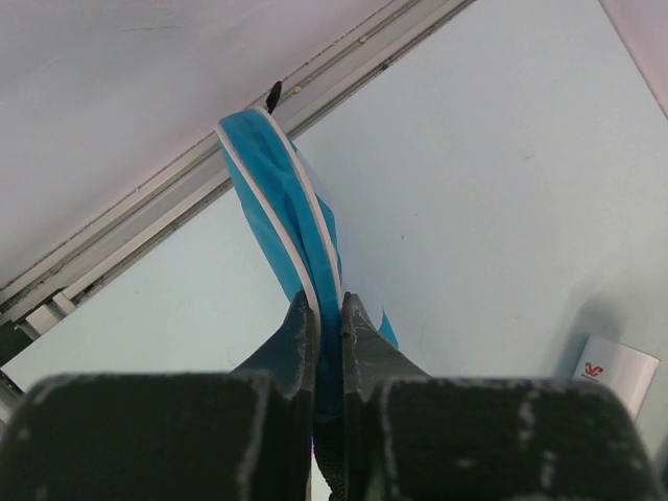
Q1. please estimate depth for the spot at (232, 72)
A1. approximately 12.1in

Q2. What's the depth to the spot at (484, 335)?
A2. approximately 17.4in

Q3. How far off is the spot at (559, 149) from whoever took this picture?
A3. approximately 17.4in

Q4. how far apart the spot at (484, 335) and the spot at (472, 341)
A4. approximately 0.6in

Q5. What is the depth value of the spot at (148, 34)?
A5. approximately 7.8in

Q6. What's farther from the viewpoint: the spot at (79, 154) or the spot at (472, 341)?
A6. the spot at (472, 341)

